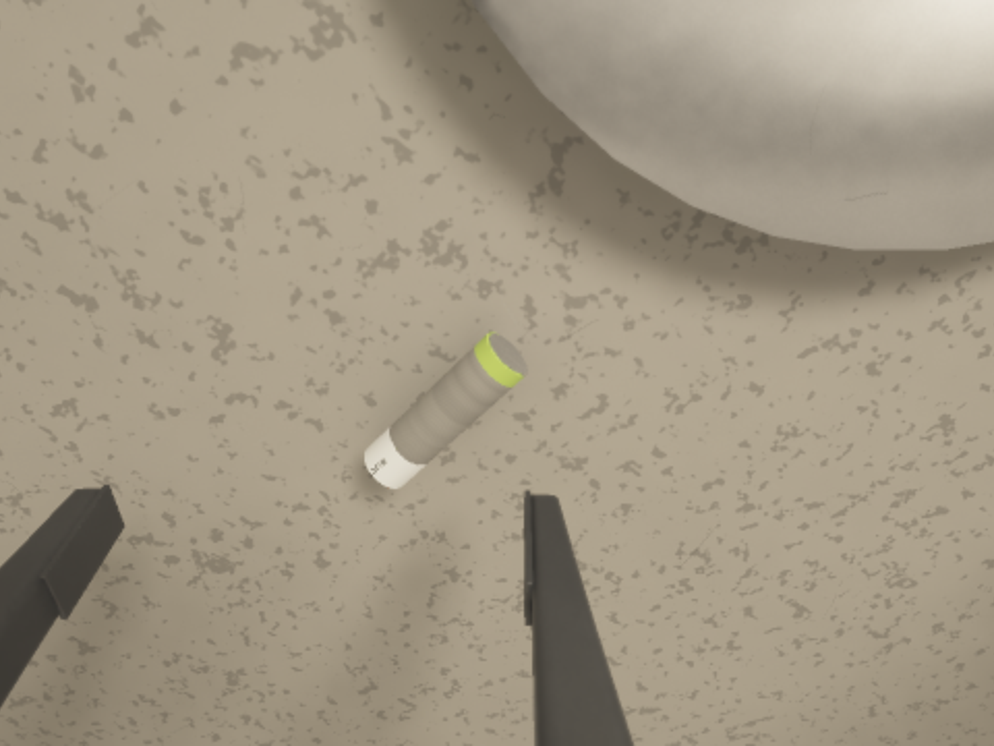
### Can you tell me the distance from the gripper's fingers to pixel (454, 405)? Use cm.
4.2

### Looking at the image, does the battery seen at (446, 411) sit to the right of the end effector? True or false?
True

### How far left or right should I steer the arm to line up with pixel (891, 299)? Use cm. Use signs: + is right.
+13.8

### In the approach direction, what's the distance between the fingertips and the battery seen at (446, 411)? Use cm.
3.3

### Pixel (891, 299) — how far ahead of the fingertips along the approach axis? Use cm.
5.0

